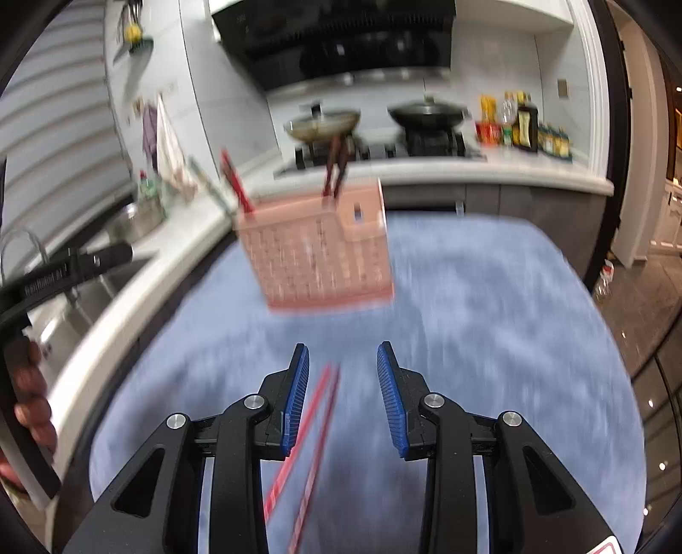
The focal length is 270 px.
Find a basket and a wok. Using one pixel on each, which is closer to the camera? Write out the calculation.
Basket: pixel (316, 251), depth ≈ 31.1 cm
Wok: pixel (429, 114), depth ≈ 73.9 cm
Comparison: 31.1 < 73.9
Answer: basket
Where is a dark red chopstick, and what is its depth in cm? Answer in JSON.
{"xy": [226, 166], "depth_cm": 31.8}
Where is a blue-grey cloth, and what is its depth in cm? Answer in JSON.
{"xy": [501, 327], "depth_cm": 26.5}
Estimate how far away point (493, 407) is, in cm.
20.0
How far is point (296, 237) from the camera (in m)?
0.301
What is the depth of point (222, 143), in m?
0.809
